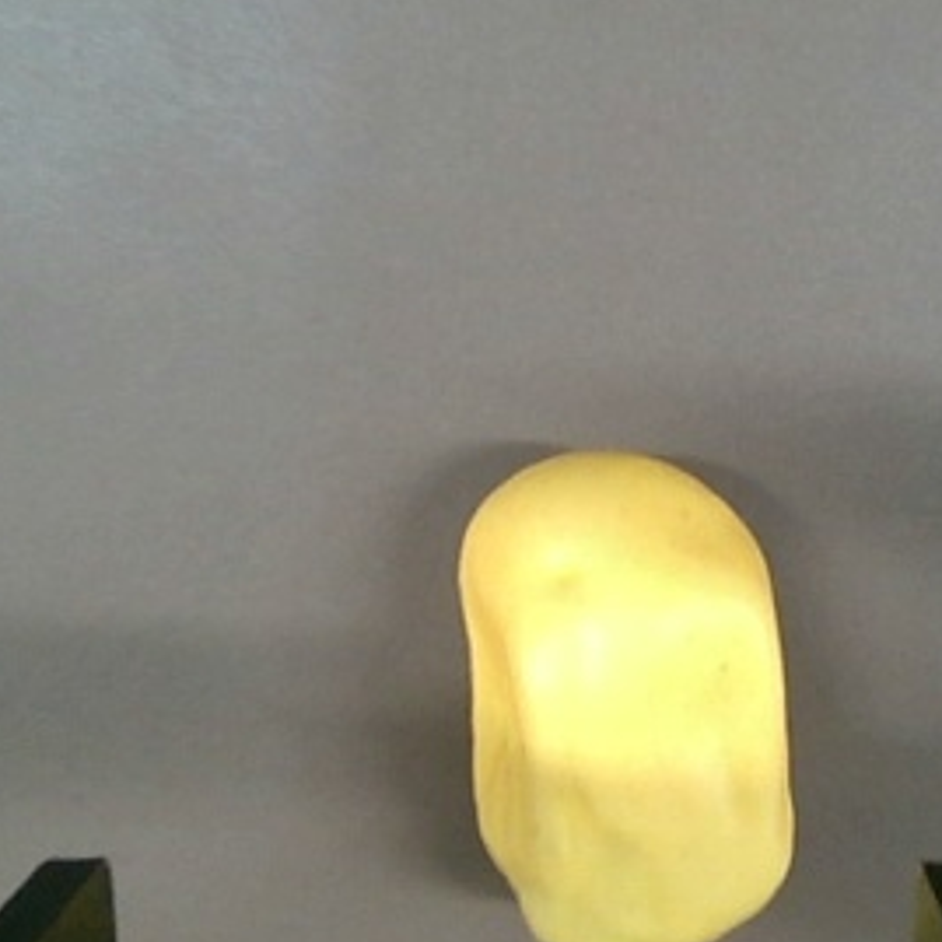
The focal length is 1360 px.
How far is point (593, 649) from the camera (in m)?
0.21
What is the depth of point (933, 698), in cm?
26.8
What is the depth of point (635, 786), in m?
0.21
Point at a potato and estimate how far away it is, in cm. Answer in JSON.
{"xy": [625, 709], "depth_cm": 21.0}
